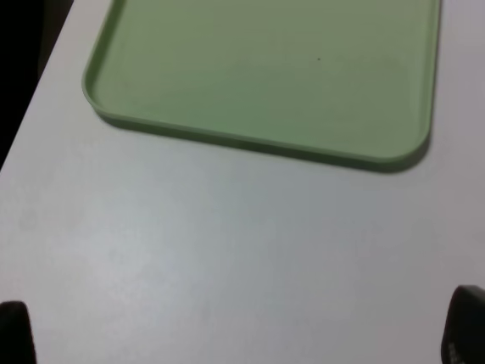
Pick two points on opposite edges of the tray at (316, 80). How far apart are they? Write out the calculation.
Actual span ~ 26.5 cm
Edge pixels: (82, 85), (433, 85)
Span in pixels = 433 - 82 = 351 px
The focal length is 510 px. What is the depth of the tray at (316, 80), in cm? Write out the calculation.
Depth = focal length * actual span / span in pixels = 510 * 26.5 / 351 = 38.5 cm
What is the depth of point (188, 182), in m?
0.373
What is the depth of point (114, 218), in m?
0.365
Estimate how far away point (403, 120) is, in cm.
38.1
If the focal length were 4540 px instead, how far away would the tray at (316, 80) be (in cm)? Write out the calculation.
Depth = focal length * actual span / span in pixels = 4540 * 26.5 / 351 = 342.8 cm
